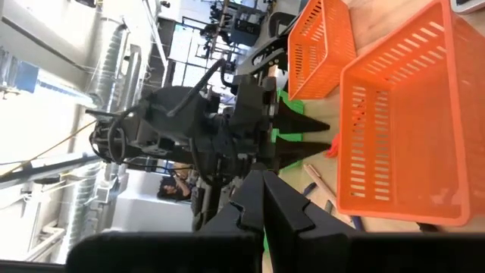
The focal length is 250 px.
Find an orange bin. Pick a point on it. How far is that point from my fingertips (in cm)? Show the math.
Where the fingertips would meet: at (264, 180), depth ~ 10.9 cm
Orange bin: at (411, 158), depth ~ 22.6 cm
Ahead = object depth - fingertip depth = 22.6 - 10.9 = 11.7 cm
Right of the fingertips ~ 14.8 cm
Down from the fingertips ~ 0.0 cm
Straight-line distance = sqrt(ahead**2 + right**2 + down**2) = sqrt(11.7**2 + 14.8**2 + 0.0**2) = 18.9 cm
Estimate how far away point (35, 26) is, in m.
2.716
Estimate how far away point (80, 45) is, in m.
3.491
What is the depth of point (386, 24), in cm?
29.7
